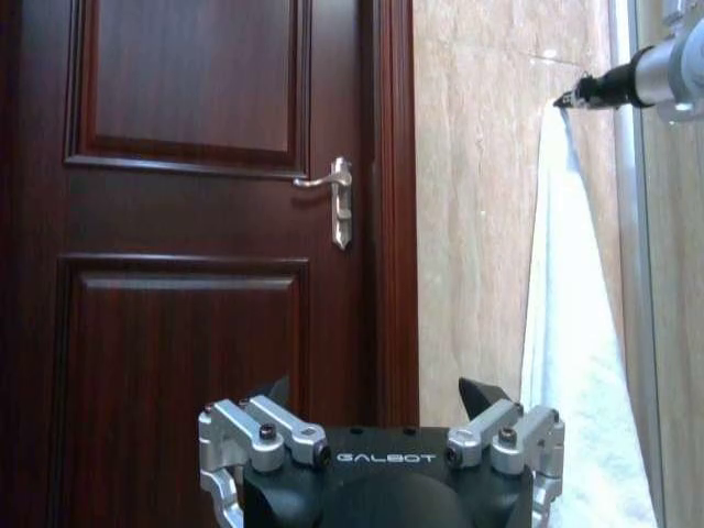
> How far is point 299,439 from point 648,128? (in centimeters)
100.4 centimetres
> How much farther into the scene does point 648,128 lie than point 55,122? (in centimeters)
18.9 centimetres
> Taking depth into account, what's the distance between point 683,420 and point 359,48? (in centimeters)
94.6 centimetres
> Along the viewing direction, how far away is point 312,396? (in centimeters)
69.9 centimetres
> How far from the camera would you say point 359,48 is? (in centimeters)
77.3 centimetres
